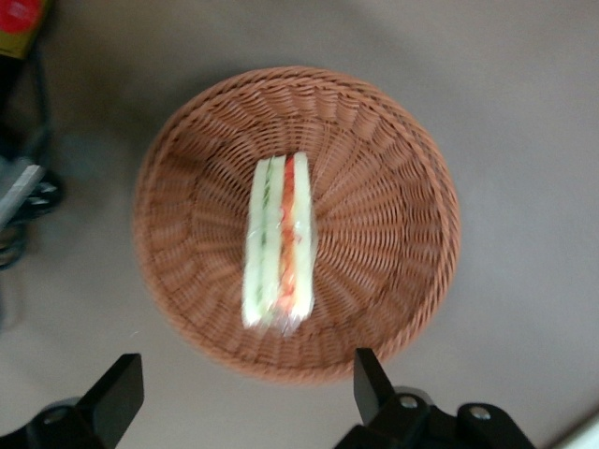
Query: Please estimate how far the point at (25, 313) lies from the basket at (392, 187). No need to be exact.
Result: 44 centimetres
Query: What's the z-distance of the basket at (392, 187) from the camera? No need to be exact.
Result: 35 centimetres
Query: i need the depth for the wrapped sandwich at (279, 243)
No need to be exact.
Result: 28 centimetres
Query: From this vantage point, how far off is the point at (351, 281)? No need to be exact.
Result: 37 centimetres
